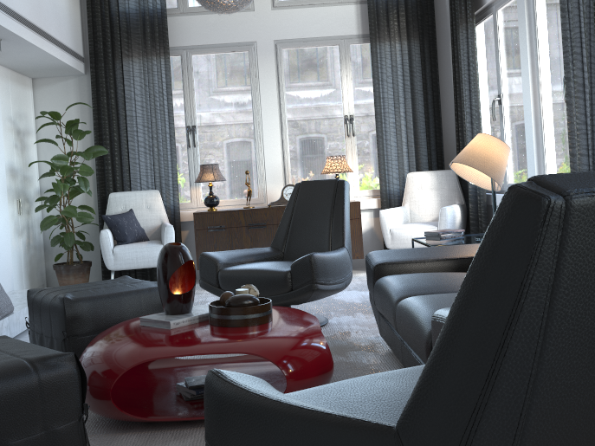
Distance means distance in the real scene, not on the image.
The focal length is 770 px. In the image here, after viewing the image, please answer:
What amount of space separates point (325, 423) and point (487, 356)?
334 millimetres

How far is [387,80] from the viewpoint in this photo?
6.75 m

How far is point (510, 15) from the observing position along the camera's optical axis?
18.3 feet

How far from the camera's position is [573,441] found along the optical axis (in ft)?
4.04

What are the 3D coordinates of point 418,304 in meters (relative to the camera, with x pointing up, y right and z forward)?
(-0.29, 0.43, 2.76)

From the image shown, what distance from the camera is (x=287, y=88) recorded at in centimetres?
686

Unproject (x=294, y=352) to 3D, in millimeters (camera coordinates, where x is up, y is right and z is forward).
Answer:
(-445, -13, 2658)

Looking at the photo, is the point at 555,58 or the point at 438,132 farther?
the point at 438,132

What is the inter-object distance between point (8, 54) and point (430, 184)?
3546mm

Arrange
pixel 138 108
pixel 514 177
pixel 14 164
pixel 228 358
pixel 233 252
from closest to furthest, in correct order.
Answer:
pixel 228 358 < pixel 233 252 < pixel 514 177 < pixel 14 164 < pixel 138 108

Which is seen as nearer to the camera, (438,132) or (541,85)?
(541,85)

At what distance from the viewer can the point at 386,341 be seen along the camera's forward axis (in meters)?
3.54

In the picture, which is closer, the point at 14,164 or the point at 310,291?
the point at 310,291

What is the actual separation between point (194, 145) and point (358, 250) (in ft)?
5.68

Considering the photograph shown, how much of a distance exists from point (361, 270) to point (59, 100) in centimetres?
308

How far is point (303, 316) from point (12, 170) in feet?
12.7

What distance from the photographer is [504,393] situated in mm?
1146

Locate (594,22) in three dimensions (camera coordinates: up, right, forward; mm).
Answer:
(989, 1467, 3796)

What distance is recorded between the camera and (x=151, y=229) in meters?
6.57

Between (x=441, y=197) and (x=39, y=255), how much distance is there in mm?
3524

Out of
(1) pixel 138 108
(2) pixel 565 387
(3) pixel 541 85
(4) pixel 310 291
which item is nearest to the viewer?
(2) pixel 565 387

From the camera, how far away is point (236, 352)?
8.59ft

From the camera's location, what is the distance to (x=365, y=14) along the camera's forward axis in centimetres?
683
